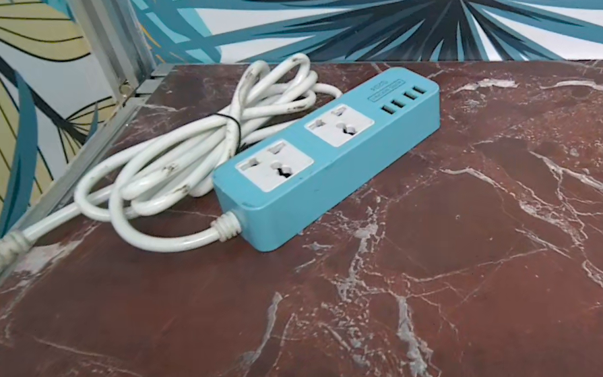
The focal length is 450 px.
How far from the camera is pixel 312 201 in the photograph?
277mm

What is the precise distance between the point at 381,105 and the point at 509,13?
189 mm

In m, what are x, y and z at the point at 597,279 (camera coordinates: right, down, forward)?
(0.156, 0.046, 0.211)

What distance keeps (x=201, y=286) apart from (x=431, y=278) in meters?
0.123

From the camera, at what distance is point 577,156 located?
10.80 inches

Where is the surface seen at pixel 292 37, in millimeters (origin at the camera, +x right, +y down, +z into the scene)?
(-6, -138, 456)

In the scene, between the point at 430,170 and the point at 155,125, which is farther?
the point at 155,125

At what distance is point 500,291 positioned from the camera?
22.1 centimetres

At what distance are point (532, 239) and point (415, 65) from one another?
0.206 m

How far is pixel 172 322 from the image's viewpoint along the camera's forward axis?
25.6 centimetres

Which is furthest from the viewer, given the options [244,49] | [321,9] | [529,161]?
[244,49]

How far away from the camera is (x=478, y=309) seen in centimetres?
21.7

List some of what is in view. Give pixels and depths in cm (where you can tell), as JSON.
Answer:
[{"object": "coiled white cable", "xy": [175, 164]}, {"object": "blue power strip", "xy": [330, 158], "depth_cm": 27.5}]

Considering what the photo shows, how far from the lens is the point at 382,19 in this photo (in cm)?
42.0

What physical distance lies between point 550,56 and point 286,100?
10.41 inches

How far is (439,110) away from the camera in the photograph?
1.030 feet

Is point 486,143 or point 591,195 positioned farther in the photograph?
point 486,143

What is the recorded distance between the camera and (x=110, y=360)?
248 millimetres
